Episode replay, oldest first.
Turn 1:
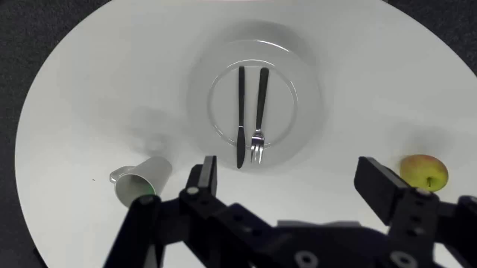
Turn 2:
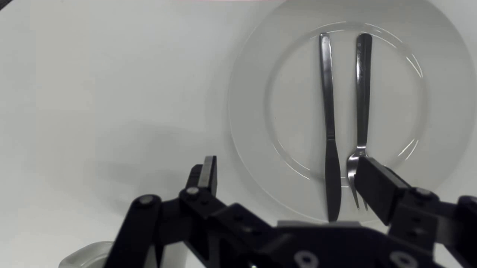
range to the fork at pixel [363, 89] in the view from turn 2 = 27.7 centimeters
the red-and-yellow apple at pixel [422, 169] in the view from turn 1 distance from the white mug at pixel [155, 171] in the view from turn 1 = 49.1 centimeters
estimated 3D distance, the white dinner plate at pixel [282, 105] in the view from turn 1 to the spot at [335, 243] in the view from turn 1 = 42.8 centimeters
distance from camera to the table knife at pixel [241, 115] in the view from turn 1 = 50.7 centimeters
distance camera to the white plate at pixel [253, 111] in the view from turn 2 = 28.1 centimeters
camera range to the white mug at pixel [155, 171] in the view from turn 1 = 51.7 centimeters
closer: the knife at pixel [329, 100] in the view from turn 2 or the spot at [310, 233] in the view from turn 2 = the spot at [310, 233] in the view from turn 2
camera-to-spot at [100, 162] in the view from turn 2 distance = 30.7 centimeters
